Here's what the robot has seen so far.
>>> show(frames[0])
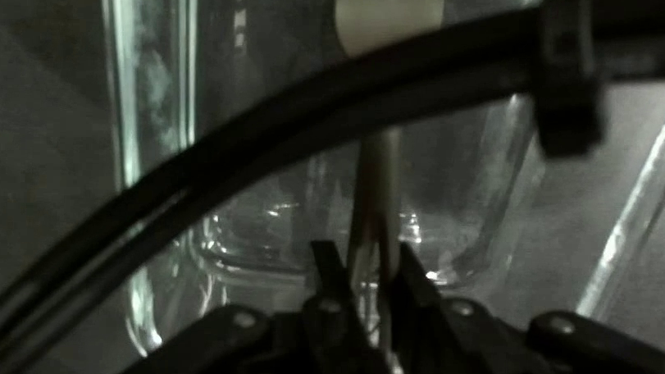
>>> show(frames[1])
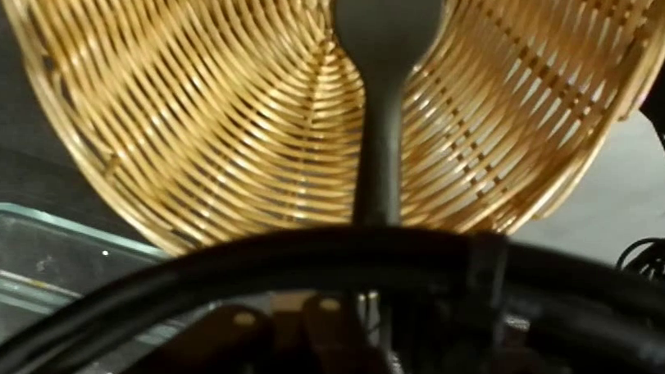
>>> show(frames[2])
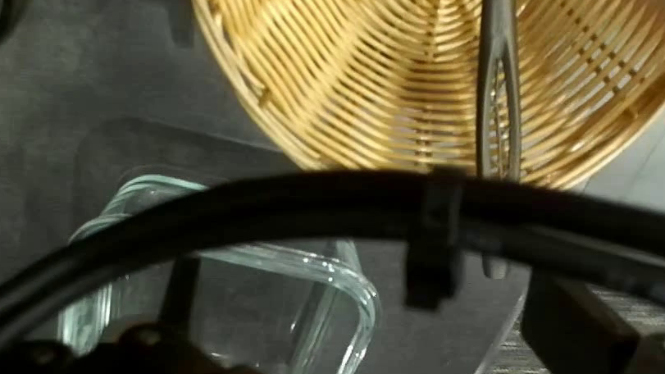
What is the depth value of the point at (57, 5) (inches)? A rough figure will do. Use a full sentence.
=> In camera coordinates, the point at (57, 5) has a depth of 9 inches.
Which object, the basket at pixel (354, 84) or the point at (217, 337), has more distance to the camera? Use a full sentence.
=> Of the pair the basket at pixel (354, 84) and the point at (217, 337), the one farther out is the point at (217, 337).
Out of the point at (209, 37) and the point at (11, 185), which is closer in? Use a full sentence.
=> Looking at the point at (209, 37) and the point at (11, 185), what sits nearer the lens is the point at (209, 37).
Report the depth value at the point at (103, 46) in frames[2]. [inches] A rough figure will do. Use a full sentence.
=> The distance from the camera to the point at (103, 46) in frames[2] is 9 inches.
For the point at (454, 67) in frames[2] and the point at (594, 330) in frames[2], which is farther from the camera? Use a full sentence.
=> Of the point at (454, 67) in frames[2] and the point at (594, 330) in frames[2], the one with the larger depth is the point at (454, 67) in frames[2].
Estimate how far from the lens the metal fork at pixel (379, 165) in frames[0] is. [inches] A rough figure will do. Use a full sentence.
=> The range from the camera to the metal fork at pixel (379, 165) in frames[0] is 6 inches.
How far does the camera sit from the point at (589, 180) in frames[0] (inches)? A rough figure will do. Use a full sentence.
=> From where the picture was taken, the point at (589, 180) in frames[0] is about 8 inches away.
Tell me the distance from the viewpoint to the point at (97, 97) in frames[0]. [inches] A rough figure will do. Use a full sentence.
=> In camera coordinates, the point at (97, 97) in frames[0] has a depth of 8 inches.
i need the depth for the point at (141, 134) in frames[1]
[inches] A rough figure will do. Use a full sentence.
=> By my estimate, the point at (141, 134) in frames[1] is 7 inches from the camera.
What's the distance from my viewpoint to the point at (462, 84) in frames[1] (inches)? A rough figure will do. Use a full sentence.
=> Seen from the camera, the point at (462, 84) in frames[1] lies at a depth of 8 inches.
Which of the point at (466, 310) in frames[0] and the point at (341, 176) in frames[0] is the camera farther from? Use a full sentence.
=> Of the point at (466, 310) in frames[0] and the point at (341, 176) in frames[0], the one farther from the camera is the point at (341, 176) in frames[0].
